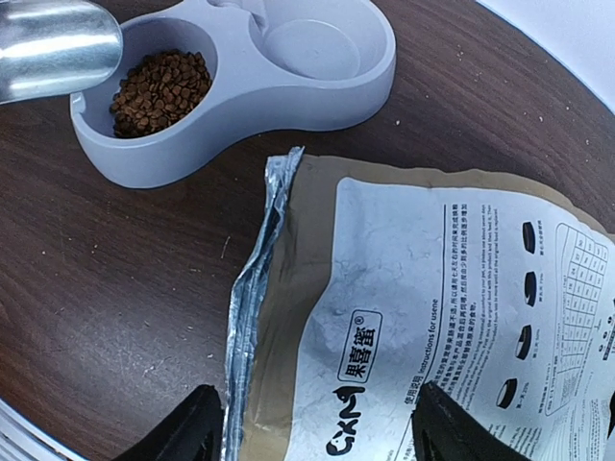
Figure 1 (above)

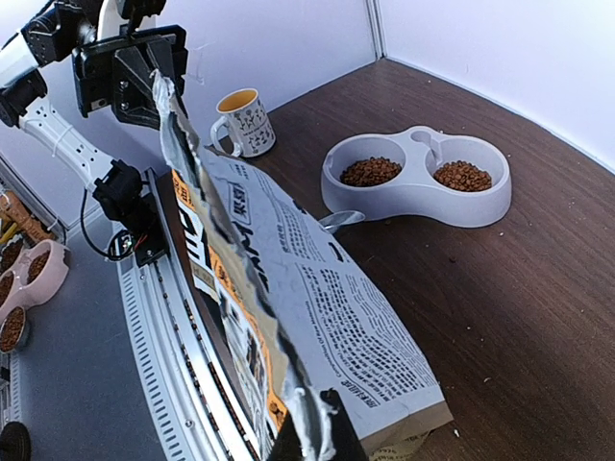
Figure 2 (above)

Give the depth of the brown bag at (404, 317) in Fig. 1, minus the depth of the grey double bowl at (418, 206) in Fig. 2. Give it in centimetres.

-30.6 cm

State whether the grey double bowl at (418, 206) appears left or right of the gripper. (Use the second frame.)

right

